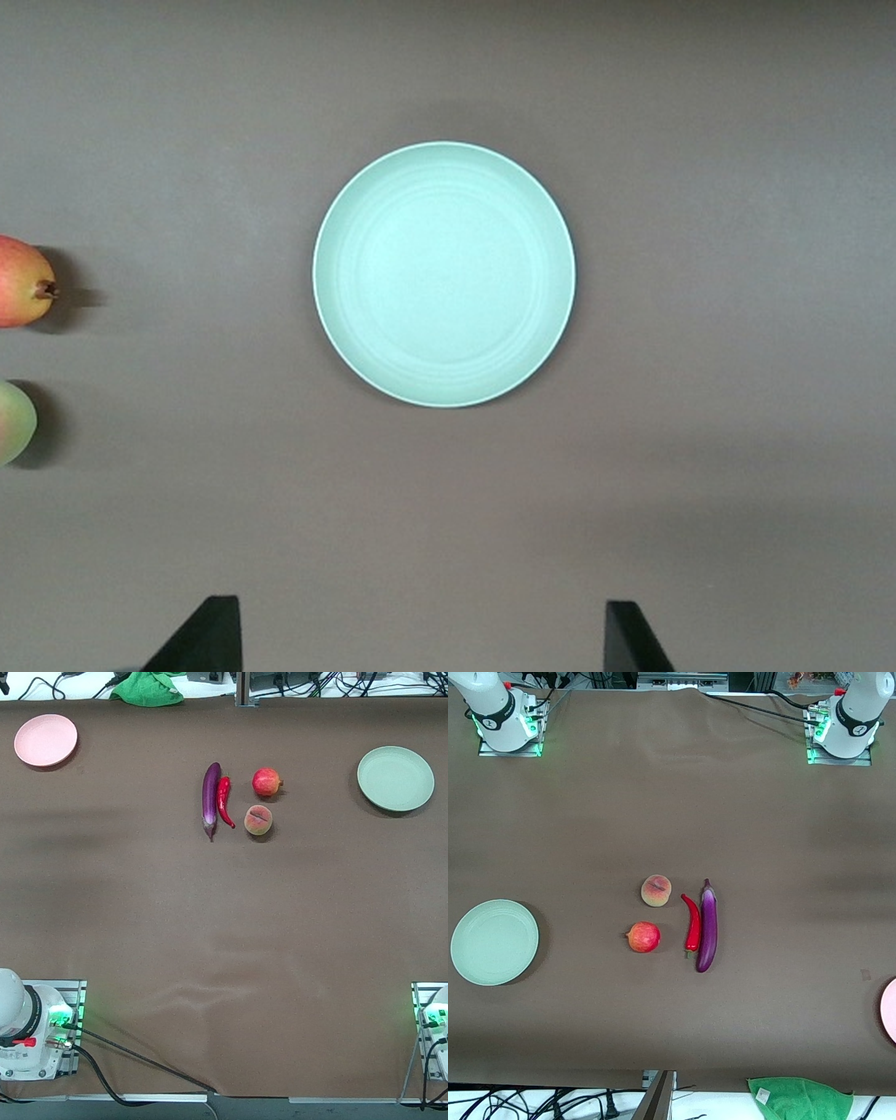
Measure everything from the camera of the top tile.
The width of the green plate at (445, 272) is 228 millimeters.
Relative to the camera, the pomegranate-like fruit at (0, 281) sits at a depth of 498 millimeters.
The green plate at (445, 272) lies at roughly 552 millimeters from the camera.
